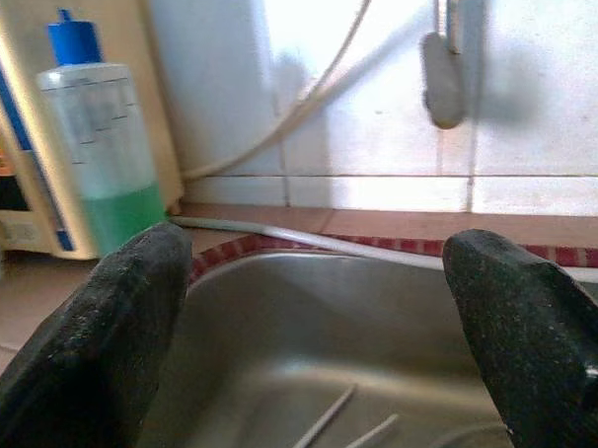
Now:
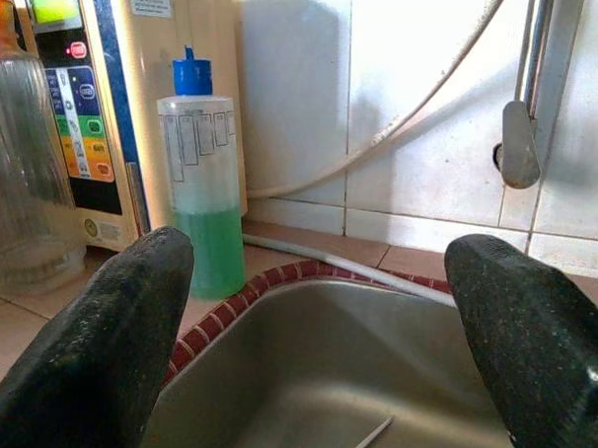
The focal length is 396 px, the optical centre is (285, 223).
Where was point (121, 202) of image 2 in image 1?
[27, 197]
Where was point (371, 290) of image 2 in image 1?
[316, 258]
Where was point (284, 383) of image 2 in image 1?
[239, 367]
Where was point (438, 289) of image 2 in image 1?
[383, 247]
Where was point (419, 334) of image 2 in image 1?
[369, 296]
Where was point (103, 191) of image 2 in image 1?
[5, 188]
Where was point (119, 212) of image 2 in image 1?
[28, 208]
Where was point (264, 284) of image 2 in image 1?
[203, 266]
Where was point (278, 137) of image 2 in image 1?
[205, 110]
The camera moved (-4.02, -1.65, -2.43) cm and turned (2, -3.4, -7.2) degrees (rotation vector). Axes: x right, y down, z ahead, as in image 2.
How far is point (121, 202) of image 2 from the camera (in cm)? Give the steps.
Same point in image 1: (27, 197)
Lens distortion: small
Without the rotation = (27, 197) rotated by (-2, 3.4, 7.2) degrees = (64, 182)
Parallax in x = 64 − 121 = -57 px
Pixels from centre = 64 − 285 = -221 px
Depth = (focal length × move right − pixels from centre × move ahead) ÷ parallax = (396 × (-4.02) − (-221) × (-2.43)) ÷ (-57) = (-1591.92 − 537.03) ÷ (-57) = -2128.95 ÷ (-57) = 37.3 cm
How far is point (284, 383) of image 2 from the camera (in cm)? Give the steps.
Same point in image 1: (239, 367)
Lens distortion: small
Without the rotation = (239, 367) rotated by (-2, 3.4, 7.2) degrees = (244, 376)
Parallax in x = 244 − 284 = -40 px
Pixels from centre = 244 − 285 = -41 px
Depth = (focal length × move right − pixels from centre × move ahead) ÷ parallax = (396 × (-4.02) − (-41) × (-2.43)) ÷ (-40) = (-1591.92 − 99.63) ÷ (-40) = -1691.55 ÷ (-40) = 42.3 cm
